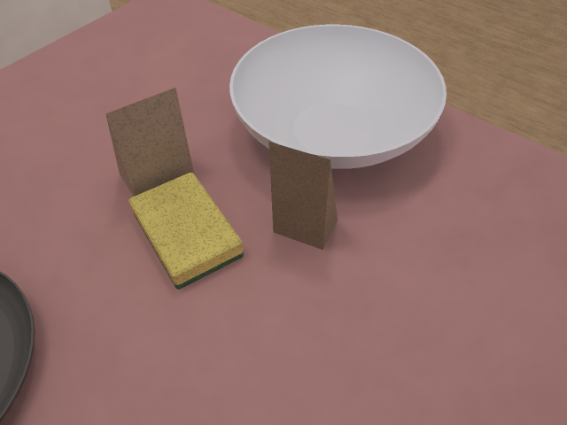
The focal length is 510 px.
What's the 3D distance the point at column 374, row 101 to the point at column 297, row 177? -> 23 cm
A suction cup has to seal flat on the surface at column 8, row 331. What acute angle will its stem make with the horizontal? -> 88°
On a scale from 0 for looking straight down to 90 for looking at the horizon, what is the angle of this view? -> 40°
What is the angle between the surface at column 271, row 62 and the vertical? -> 36°
